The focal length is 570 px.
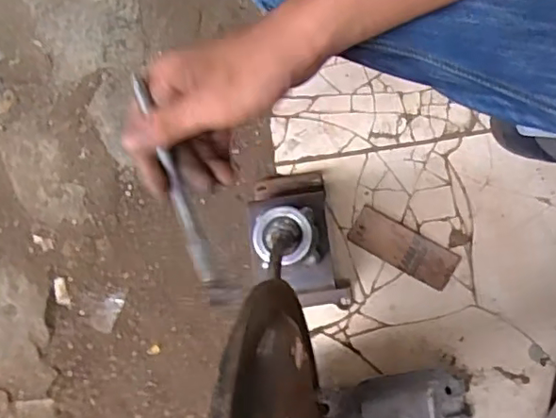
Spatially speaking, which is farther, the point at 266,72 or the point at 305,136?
the point at 305,136

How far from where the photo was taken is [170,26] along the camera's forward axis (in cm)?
75.0

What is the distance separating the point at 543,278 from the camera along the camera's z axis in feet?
2.065

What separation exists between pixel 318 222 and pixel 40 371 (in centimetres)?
34.3

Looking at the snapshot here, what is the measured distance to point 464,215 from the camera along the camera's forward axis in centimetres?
66.0

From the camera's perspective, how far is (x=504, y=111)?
0.489 meters

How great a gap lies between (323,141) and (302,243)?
18.7 centimetres

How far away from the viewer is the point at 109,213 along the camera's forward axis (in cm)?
72.4

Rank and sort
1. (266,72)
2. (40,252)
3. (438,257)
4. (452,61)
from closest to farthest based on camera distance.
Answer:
(266,72) → (452,61) → (438,257) → (40,252)

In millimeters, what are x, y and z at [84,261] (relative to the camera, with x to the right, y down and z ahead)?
(-215, 56, 715)

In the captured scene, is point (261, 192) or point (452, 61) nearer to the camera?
point (452, 61)

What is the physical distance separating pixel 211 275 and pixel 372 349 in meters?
0.305

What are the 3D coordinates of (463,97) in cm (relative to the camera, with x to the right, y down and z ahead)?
(16.9, -10.1, 49.8)

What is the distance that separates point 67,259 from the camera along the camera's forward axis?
2.355 ft

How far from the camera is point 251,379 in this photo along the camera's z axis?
359 millimetres

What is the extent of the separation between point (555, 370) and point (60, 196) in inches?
23.47

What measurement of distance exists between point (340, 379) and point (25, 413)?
1.097ft

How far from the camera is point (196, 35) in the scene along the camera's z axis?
74.4 centimetres

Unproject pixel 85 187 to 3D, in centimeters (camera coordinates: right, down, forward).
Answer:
(-22.2, -2.9, 72.9)

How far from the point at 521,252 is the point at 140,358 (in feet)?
1.455

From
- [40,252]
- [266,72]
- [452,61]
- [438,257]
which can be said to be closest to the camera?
[266,72]

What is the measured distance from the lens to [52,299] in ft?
2.315
